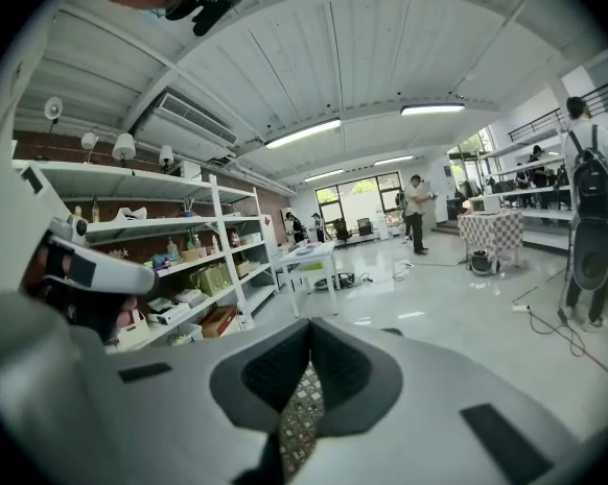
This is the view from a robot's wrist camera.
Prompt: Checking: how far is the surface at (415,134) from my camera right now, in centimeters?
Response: The surface at (415,134) sits about 290.7 centimeters away.

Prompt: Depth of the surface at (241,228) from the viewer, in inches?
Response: I'd say 111.5 inches.

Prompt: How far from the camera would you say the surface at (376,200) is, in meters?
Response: It's 5.165 meters away.

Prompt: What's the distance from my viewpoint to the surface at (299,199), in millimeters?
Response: The camera is 5756 millimeters from the surface at (299,199).

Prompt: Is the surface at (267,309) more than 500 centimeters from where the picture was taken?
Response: no

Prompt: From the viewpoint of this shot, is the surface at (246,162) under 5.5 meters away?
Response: yes

